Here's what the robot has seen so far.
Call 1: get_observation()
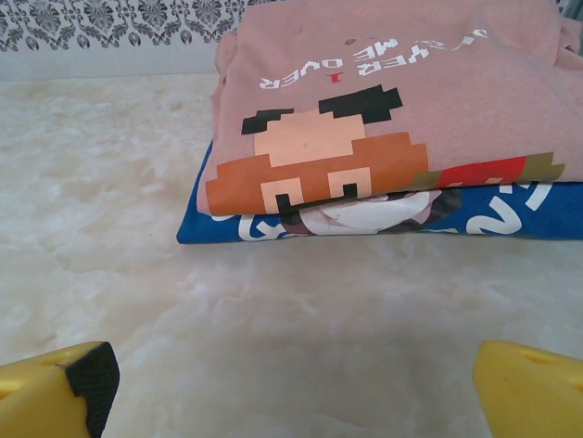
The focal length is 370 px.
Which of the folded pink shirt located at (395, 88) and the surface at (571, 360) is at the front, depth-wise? The surface at (571, 360).
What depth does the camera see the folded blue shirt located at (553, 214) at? Approx. 7.8 inches.
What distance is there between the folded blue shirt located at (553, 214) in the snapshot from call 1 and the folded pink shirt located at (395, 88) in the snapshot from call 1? Approx. 4.4 inches.
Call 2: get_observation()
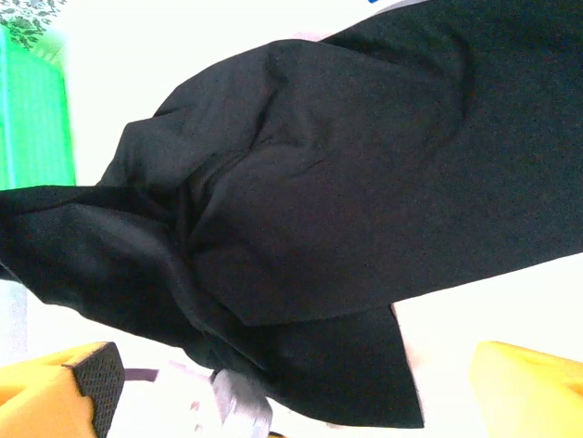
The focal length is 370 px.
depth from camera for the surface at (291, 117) Approx. 12.9 inches.
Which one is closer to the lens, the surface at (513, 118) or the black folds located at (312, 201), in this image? The surface at (513, 118).
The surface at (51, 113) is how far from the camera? Approx. 23.6 inches.
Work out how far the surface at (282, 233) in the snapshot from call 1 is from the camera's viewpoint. Approx. 9.0 inches.
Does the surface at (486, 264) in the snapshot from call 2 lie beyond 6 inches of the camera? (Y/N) Y.
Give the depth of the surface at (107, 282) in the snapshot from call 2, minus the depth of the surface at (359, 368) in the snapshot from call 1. 6.8 inches.
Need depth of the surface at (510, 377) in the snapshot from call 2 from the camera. Approx. 3.0 inches.
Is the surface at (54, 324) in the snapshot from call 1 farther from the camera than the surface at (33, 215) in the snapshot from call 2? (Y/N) N.
